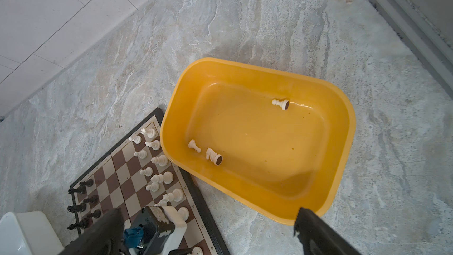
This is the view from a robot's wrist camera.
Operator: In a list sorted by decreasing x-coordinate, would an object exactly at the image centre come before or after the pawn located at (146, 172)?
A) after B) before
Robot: B)
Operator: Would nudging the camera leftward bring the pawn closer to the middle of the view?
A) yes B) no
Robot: A)
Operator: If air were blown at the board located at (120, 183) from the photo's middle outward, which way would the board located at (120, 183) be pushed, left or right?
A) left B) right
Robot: A)
